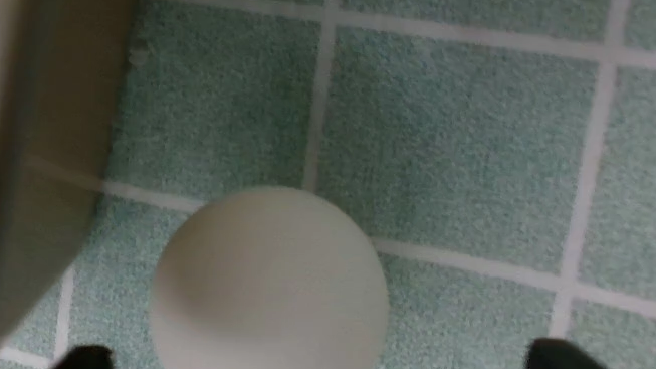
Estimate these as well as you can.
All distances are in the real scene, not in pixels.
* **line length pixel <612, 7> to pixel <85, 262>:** 11.1 centimeters
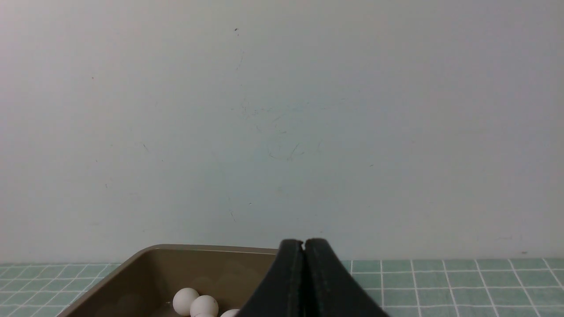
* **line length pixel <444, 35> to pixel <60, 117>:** 62.2 centimeters
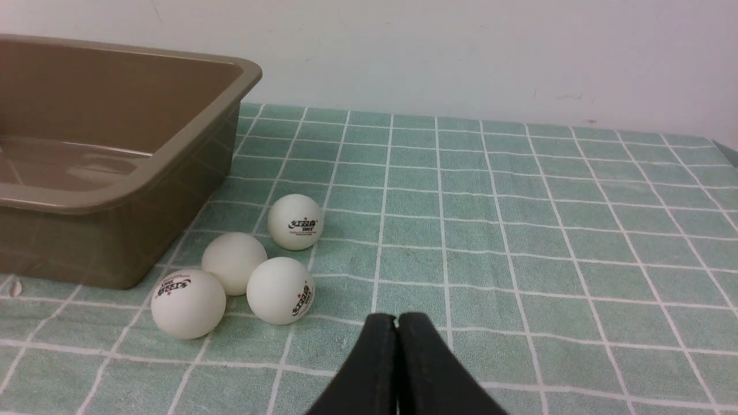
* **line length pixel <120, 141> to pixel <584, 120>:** 47.5 centimeters
